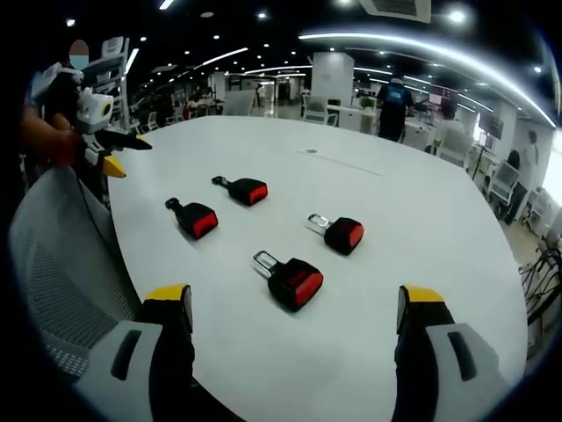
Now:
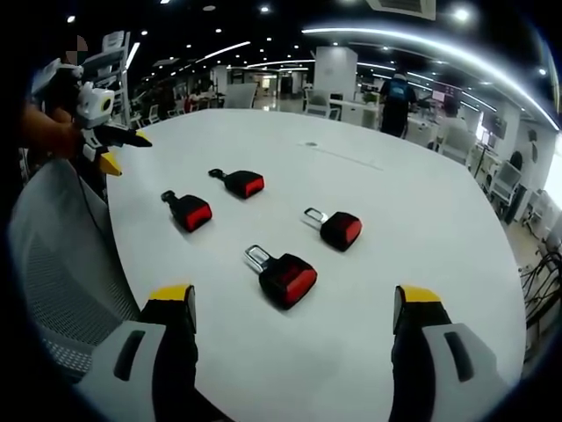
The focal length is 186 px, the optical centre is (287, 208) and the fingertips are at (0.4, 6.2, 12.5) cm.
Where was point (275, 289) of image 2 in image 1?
[285, 293]
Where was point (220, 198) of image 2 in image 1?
[225, 205]
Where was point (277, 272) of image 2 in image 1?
[286, 276]
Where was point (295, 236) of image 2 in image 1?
[300, 242]
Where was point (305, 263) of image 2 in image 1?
[311, 267]
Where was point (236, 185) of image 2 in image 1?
[240, 193]
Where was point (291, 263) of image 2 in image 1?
[299, 267]
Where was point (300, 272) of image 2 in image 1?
[308, 276]
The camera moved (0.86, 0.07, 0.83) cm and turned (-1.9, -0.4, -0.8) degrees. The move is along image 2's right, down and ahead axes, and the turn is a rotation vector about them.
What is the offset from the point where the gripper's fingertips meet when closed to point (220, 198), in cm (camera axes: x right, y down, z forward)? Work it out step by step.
Match in image 1: (225, 205)
Lens distortion: small
Without the rotation = (225, 205) rotated by (1.9, 0.4, 0.8) degrees = (226, 198)
Shift in x = 226 − 220 = 6 px, too small to triangulate
Estimated depth ≈ 33.5 cm
Right of the camera ≈ -12.5 cm
Down from the camera ≈ -2.0 cm
Offset = (right, down, depth) − fingertips = (-12.5, -2.0, 33.5) − (0.4, 6.2, 12.5) = (-12.9, -8.2, 21.0) cm
Would closing now pinch that exact spot? no
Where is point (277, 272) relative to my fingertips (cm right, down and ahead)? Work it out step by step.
Match in image 1: (286, 276)
Lens distortion: small
Without the rotation = (286, 276) rotated by (1.9, 0.4, 0.8) degrees = (286, 269)
Shift in x = 286 − 277 = 9 px, too small to triangulate
Estimated depth ≈ 18.5 cm
Right of the camera ≈ -0.9 cm
Down from the camera ≈ 6.6 cm
Offset = (right, down, depth) − fingertips = (-0.9, 6.6, 18.5) − (0.4, 6.2, 12.5) = (-1.3, 0.4, 6.0) cm
Would closing now pinch that exact spot? no
